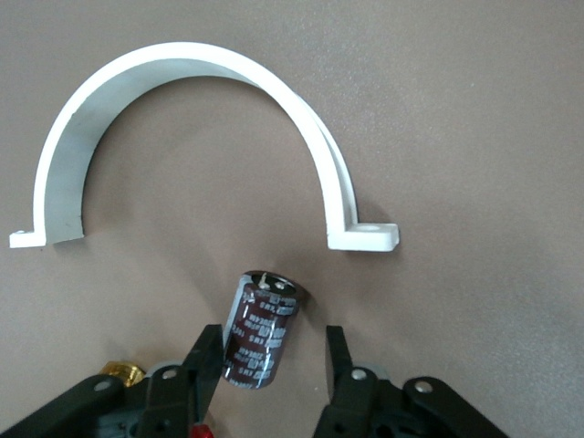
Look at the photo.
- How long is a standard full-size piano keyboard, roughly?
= About 1.2 metres
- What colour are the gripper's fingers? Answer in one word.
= Black
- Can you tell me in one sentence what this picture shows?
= A white half-round bracket and a dark brown cylindrical capacitor lie on a plain grey-brown surface, with a black gripper at the bottom edge.
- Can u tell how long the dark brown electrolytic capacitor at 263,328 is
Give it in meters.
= 0.051
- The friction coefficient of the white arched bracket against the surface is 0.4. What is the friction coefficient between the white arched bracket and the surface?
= 0.4
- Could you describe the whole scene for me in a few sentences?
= A white arch-shaped bracket with a flat foot at each end lies on a plain grey-brown surface. Below it is a small dark cylinder with pale printed text, next to one of the black gripper fingers. The gripper reaches in from the bottom of the view, with screws and a bit of brass-coloured metal visible on it.
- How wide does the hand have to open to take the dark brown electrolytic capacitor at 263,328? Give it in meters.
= 0.027
